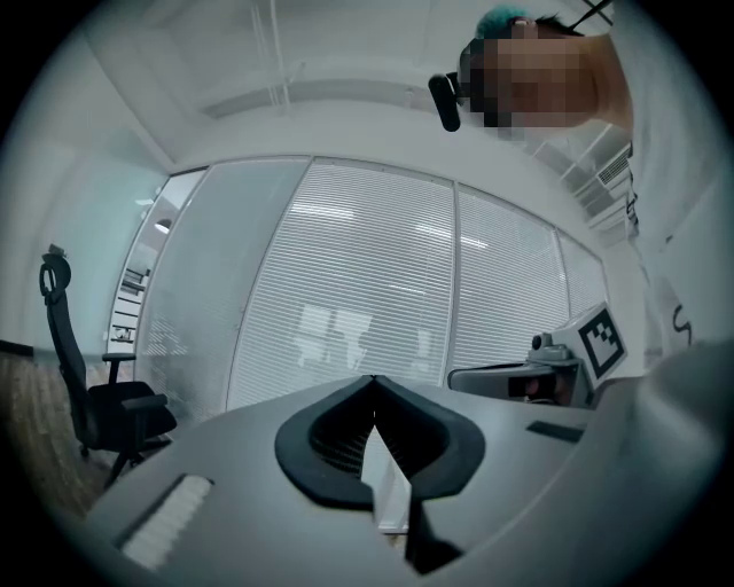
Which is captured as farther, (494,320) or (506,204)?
(506,204)

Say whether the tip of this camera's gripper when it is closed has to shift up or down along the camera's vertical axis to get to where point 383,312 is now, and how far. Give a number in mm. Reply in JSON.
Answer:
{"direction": "down", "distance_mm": 48}

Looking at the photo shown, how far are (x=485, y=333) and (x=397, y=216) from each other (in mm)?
864

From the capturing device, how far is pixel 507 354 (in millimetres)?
821

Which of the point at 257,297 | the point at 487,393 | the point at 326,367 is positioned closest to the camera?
the point at 487,393

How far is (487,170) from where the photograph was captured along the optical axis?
1004mm

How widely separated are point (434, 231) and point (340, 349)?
0.869 meters

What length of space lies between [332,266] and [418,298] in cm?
48.9

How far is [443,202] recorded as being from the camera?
3.463 feet

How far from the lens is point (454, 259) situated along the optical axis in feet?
3.104

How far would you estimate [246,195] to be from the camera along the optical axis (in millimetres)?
1018

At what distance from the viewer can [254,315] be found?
0.833m

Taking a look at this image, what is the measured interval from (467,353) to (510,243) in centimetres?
85.7

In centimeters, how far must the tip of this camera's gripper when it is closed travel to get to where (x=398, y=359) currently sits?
76.4

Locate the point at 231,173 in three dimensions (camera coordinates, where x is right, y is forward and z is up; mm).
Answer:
(-1180, 1077, 1025)

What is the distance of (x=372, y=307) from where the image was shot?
86.6 cm

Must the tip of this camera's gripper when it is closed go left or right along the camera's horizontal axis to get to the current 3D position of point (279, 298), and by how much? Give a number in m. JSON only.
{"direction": "left", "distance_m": 0.482}

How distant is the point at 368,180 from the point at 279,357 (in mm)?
1229

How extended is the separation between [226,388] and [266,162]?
1650mm

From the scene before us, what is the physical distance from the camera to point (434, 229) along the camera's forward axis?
994 millimetres

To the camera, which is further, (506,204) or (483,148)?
(506,204)

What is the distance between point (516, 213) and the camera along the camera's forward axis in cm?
108.3

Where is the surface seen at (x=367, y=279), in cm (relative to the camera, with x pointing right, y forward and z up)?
(-0.3, 90.3, 7.0)

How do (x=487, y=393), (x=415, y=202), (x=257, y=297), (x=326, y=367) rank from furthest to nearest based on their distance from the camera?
(x=415, y=202) > (x=257, y=297) > (x=326, y=367) > (x=487, y=393)

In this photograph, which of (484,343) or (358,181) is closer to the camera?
(484,343)

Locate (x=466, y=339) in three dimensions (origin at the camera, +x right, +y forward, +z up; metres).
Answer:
(0.524, 0.835, -0.255)

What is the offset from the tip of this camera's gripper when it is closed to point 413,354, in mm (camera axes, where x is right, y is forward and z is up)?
(216, 705, -258)
